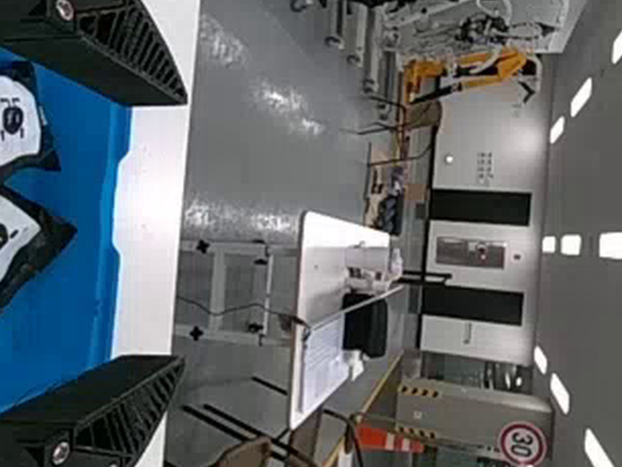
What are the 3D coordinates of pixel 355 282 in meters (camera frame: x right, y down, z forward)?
(0.165, 0.177, 1.588)

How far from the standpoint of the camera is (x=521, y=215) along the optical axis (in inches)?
312.50

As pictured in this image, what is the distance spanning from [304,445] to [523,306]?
25.053 feet

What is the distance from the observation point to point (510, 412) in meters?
7.18

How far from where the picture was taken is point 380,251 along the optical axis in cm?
154.8

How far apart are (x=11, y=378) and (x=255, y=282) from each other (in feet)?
6.83

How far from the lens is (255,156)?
244.0 centimetres

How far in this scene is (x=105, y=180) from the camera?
0.39m

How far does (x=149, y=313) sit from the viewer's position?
557 millimetres

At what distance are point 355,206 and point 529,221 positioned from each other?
5.04m

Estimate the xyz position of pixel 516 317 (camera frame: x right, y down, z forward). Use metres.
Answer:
(4.053, 1.649, 8.356)

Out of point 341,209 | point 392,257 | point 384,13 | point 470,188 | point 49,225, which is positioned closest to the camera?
point 49,225

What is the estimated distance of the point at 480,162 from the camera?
805.0 cm

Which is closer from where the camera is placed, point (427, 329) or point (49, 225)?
point (49, 225)

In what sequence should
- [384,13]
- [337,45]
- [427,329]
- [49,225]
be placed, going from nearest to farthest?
[49,225] < [337,45] < [384,13] < [427,329]

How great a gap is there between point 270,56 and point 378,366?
495.7cm

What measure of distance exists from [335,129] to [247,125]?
1.43 m

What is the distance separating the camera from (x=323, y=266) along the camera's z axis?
4.461ft

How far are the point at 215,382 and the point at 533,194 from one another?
7374mm

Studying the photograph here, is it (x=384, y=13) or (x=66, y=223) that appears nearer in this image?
(x=66, y=223)

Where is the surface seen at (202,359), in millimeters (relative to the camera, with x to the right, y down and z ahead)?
(-486, 577, 2056)

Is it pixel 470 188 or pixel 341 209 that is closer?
pixel 341 209

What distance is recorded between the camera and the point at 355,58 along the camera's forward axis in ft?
12.35
